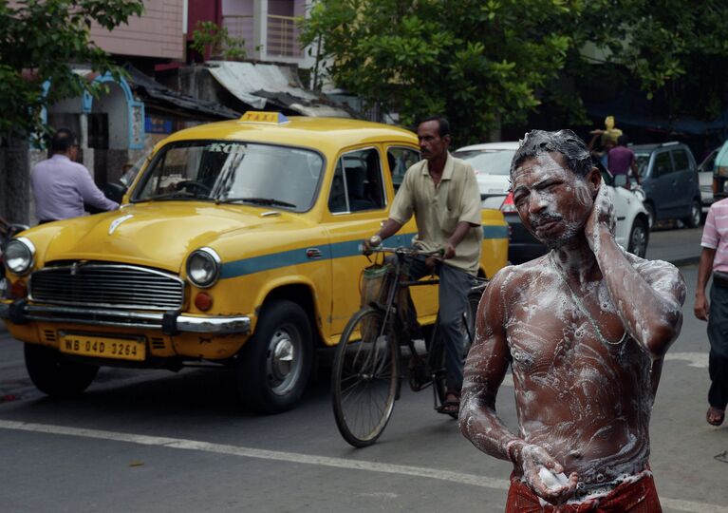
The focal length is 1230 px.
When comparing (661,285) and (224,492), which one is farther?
(224,492)

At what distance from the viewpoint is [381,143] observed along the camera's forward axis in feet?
30.8

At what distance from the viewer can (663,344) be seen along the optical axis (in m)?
2.45

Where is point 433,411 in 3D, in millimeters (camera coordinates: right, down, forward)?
(467, 1046, 8258)

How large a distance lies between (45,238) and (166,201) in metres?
1.00

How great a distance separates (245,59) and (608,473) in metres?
23.2

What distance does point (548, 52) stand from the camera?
21656 mm

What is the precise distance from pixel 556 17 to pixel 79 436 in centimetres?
1981

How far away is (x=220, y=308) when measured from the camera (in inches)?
297

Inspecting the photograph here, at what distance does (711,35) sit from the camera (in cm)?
2875

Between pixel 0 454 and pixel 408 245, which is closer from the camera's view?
pixel 0 454

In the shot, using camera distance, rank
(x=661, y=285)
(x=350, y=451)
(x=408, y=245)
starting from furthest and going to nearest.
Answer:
(x=408, y=245)
(x=350, y=451)
(x=661, y=285)

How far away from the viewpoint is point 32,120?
1313cm

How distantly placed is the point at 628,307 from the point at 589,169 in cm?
37

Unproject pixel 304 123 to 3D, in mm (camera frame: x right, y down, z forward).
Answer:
(-461, -1020, 9438)

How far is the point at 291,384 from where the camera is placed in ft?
26.7

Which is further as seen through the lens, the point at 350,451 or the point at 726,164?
the point at 726,164

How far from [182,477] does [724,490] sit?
2787mm

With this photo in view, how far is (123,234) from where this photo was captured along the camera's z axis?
7.93 metres

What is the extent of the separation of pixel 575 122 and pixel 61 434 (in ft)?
76.6

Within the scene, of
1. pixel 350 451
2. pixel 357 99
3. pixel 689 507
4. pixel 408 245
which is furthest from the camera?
pixel 357 99

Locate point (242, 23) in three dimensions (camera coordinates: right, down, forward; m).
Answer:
(-2.97, -5.69, 29.91)

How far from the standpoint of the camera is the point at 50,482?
630cm
